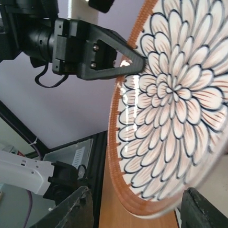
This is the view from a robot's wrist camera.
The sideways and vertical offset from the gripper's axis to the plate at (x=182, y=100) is 3.6 cm right and 1.3 cm up.
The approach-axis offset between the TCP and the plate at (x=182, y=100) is 8.9 cm.
